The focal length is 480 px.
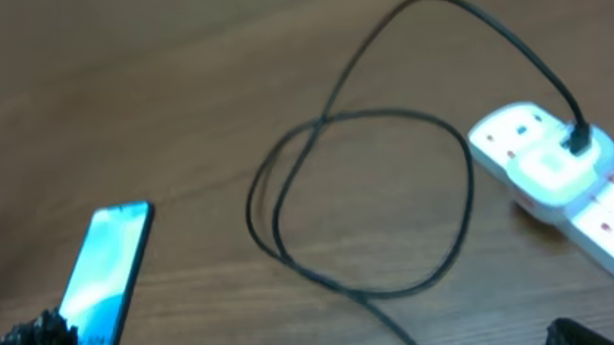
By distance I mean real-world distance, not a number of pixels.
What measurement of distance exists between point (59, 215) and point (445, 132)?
43.3cm

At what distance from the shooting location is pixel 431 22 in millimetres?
526

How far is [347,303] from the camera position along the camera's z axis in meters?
0.368

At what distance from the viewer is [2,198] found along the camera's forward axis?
0.606m

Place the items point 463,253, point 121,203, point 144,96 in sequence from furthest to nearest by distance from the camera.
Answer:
point 144,96 → point 121,203 → point 463,253

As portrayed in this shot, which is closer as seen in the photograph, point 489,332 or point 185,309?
point 489,332

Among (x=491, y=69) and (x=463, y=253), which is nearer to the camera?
(x=463, y=253)

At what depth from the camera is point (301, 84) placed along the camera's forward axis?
21.24 inches

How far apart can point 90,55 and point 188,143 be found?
28.9cm

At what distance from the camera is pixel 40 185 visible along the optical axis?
595 mm

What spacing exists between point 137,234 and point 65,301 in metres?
0.090

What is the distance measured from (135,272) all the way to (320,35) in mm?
341

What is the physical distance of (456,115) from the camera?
1.437 feet

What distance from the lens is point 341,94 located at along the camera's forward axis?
50.8 cm

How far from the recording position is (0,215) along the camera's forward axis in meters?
0.585

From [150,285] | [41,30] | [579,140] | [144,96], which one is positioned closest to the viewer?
[579,140]

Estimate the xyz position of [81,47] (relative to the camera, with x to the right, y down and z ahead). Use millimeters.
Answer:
(-333, -184, 704)

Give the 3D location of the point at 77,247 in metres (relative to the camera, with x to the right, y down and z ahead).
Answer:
(-0.242, 0.079, 0.505)

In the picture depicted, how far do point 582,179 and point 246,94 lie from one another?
372 millimetres

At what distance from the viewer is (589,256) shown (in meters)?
0.327

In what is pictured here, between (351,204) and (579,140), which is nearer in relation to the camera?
(579,140)

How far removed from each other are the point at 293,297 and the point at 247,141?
0.629 ft

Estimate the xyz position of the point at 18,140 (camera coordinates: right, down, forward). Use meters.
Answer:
(-0.408, -0.046, 0.676)
